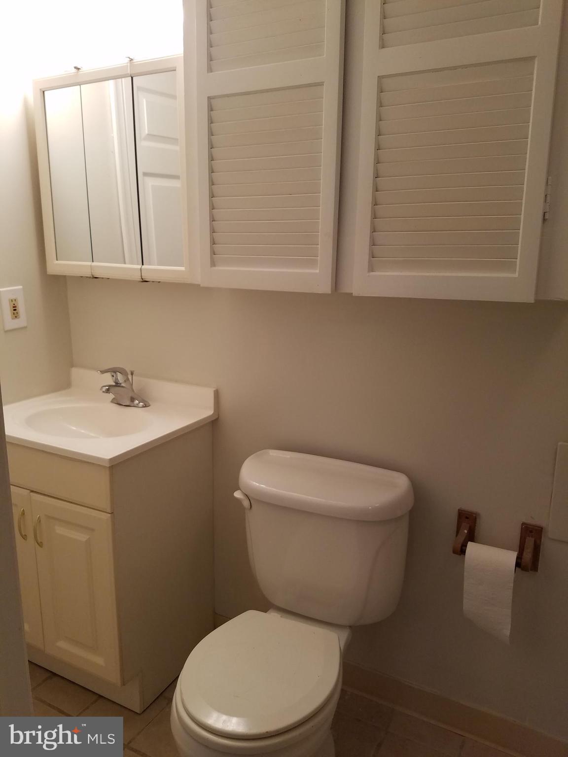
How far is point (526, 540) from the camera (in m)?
1.375
